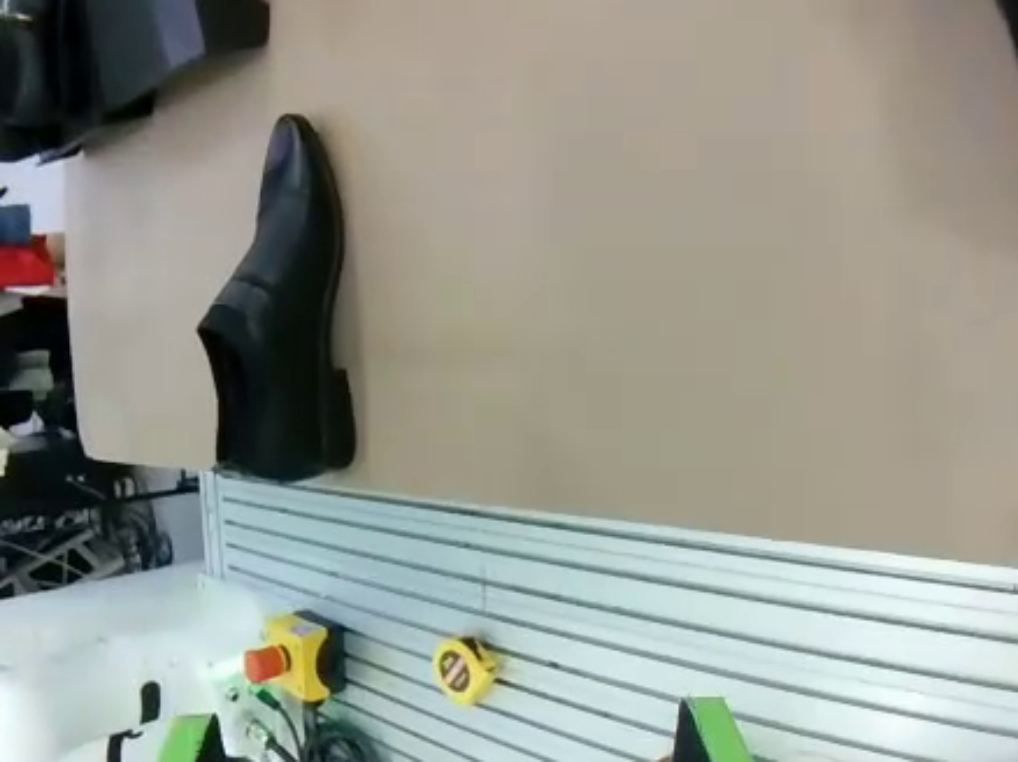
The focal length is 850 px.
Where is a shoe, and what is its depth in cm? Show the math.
Position in the image: (268, 326)
Edge pixels: (215, 302), (336, 296)
Apparent span = √((336 − 215)² + (302 − 296)²) = 121 px
Actual span ≈ 8.8 cm
Distance from the camera = focal length × actual span ÷ apparent span = 850 × 8.8 ÷ 121 = 61.8 cm
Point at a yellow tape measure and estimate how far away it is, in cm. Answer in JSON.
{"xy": [466, 665], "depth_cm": 74.6}
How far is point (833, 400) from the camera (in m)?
0.361
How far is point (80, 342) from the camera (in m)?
1.019
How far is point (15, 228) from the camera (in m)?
1.671
